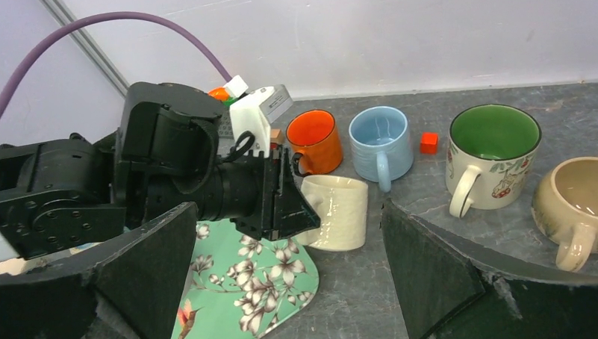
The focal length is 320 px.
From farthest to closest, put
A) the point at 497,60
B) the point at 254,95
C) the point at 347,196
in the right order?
the point at 497,60 → the point at 347,196 → the point at 254,95

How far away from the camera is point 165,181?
10.16 inches

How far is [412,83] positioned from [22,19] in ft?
2.835

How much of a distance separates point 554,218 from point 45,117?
0.985 m

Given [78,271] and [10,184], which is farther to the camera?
[10,184]

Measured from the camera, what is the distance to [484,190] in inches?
16.80

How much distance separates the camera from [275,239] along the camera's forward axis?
317 mm

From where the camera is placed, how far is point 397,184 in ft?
1.744

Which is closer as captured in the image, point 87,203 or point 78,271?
point 78,271

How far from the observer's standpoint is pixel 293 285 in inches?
18.38

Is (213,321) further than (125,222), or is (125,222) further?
(213,321)

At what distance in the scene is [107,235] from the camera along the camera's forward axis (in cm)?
23.6

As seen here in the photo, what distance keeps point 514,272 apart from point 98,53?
3.350 feet

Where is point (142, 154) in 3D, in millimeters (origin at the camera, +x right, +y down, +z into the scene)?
(-115, -11, 234)

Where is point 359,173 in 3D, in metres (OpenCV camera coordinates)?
(0.103, 0.007, 0.556)

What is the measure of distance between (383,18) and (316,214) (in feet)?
1.349

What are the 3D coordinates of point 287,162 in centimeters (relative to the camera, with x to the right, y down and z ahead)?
(-1.2, -0.7, 32.9)

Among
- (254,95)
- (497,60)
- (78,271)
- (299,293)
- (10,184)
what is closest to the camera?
(78,271)

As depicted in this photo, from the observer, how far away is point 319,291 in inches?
17.93

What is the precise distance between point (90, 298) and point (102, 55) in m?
0.979

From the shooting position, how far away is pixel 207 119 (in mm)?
237

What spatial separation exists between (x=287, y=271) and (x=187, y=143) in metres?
0.306

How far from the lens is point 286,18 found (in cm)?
64.3
